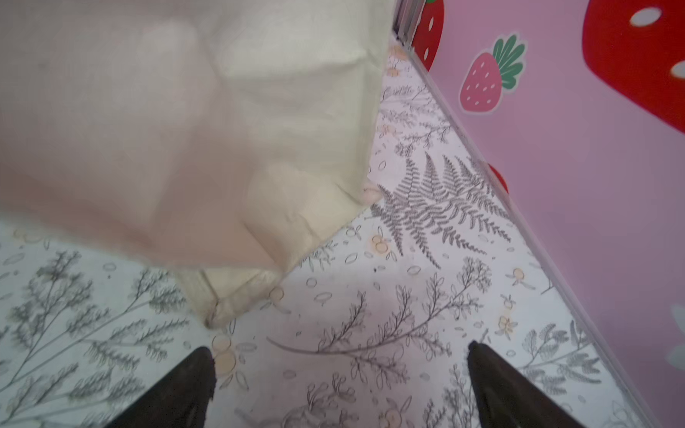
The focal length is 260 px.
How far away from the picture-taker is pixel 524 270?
7.95 inches

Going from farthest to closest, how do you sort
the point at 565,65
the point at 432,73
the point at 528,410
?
the point at 432,73 → the point at 565,65 → the point at 528,410

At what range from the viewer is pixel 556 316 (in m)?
0.19

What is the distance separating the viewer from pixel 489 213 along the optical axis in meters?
0.22

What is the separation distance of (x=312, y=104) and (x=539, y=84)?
221 mm

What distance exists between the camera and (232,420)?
0.12 metres

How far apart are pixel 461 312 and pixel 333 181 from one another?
12.1 cm

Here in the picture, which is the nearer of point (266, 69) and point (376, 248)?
point (266, 69)

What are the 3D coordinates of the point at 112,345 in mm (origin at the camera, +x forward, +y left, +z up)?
(131, 119, -64)

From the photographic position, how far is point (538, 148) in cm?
23.0

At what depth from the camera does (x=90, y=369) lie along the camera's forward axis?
125mm

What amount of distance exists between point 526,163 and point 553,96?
0.05m

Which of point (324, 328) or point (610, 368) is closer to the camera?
point (324, 328)

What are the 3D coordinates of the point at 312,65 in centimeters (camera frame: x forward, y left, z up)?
(11.6, 1.3, 6.2)

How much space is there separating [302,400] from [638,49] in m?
0.29

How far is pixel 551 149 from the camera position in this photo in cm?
22.2

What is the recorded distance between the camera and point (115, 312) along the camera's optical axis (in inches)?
5.47

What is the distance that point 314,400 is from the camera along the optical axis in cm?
13.5

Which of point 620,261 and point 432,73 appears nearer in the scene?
point 620,261

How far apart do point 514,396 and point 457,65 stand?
34.1 centimetres

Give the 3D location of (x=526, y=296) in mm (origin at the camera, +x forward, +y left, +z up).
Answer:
(191, -136, -57)

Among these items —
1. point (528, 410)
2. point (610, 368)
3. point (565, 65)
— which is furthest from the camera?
point (565, 65)

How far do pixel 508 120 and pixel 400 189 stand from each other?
14.0 cm
